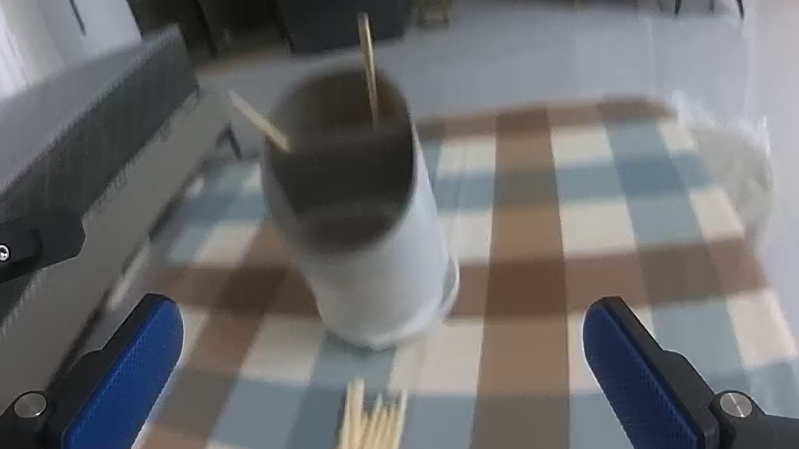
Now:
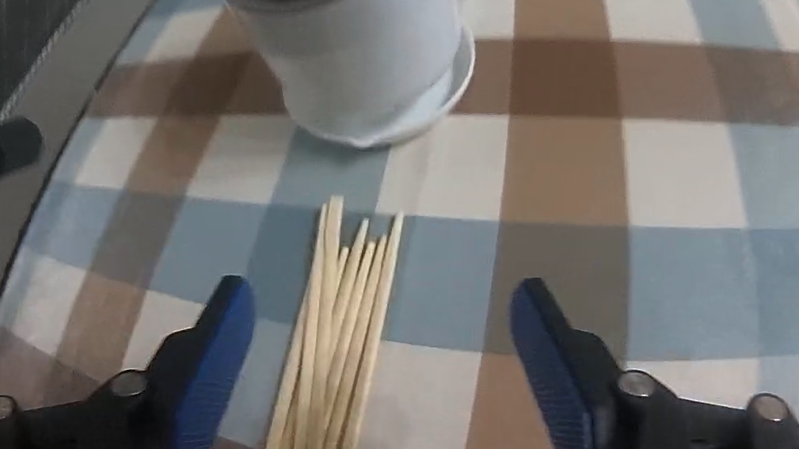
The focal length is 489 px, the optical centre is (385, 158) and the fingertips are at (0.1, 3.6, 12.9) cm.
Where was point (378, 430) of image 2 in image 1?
out of view
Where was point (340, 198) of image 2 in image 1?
[362, 379]
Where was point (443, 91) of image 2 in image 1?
[436, 304]
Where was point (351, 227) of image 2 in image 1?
[370, 400]
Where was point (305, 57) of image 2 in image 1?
[339, 286]
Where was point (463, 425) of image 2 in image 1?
out of view
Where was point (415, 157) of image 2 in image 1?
[415, 354]
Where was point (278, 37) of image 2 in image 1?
[322, 274]
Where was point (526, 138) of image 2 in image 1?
[497, 336]
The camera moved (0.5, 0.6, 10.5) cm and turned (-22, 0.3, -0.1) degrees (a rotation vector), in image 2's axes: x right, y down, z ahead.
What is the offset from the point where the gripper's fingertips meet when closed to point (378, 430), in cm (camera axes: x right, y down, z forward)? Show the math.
In image 1: out of view, so can't triangulate
Depth ≈ 18.2 cm
Right of the camera ≈ -0.3 cm
Down from the camera ≈ 11.4 cm
From the fingertips = (right, down, depth) − fingertips = (-0.3, 11.4, 18.2) − (0.1, 3.6, 12.9) = (-0.4, 7.8, 5.3) cm
Would the fingertips close on that exact spot? no
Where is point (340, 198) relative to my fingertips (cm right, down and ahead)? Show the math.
In image 1: (362, 379)
Lens distortion: large, but it has little effect on this depth
With the camera's turn undone = (362, 379) rotated by (22, -0.3, 0.1) degrees = (361, 178)
Shift in x = 361 − 340 = 21 px
Pixels from centre = 361 − 385 = -24 px
Depth = (focal length × move right − pixels from centre × move ahead) / shift = (489 × 0.5 − (-24) × 10.5) / 21 = (244.5 − (-252)) / 21 = 496.5 / 21 = 23.6 cm
Right of the camera = (x − centre x) × depth / focal length = (340 − 385) × 23.6 / 489 = -2.2 cm
Down from the camera = (y − centre y) × depth / focal length = (198 − 158) × 23.6 / 489 = 1.9 cm
From the fingertips = (right, down, depth) − fingertips = (-2.2, 1.9, 23.6) − (0.1, 3.6, 12.9) = (-2.3, -1.7, 10.7) cm
Would the fingertips close on that exact spot? no
